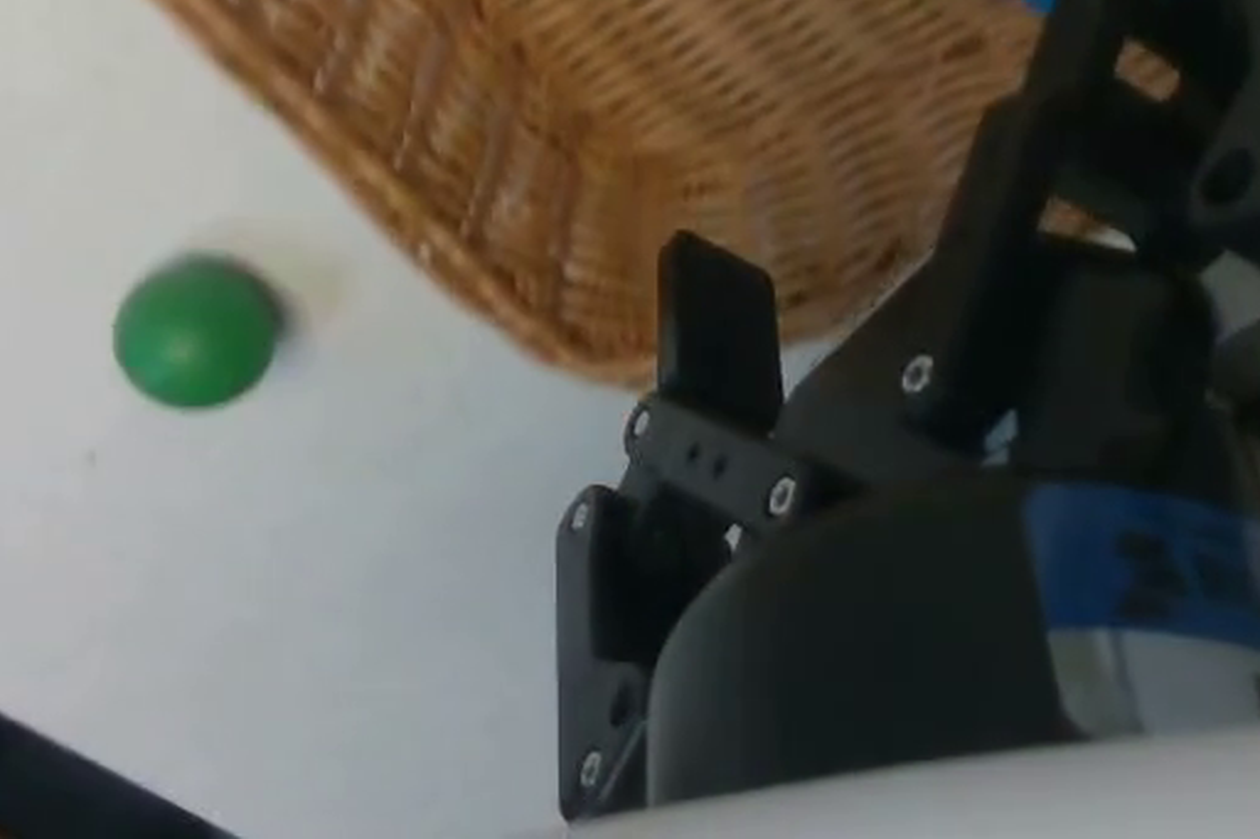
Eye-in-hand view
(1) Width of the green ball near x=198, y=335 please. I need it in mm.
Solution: 44 millimeters
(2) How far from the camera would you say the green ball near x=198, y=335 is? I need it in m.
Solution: 0.420 meters
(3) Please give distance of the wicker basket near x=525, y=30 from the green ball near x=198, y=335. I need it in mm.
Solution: 137 millimeters
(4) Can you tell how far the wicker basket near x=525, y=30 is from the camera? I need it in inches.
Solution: 14.3 inches
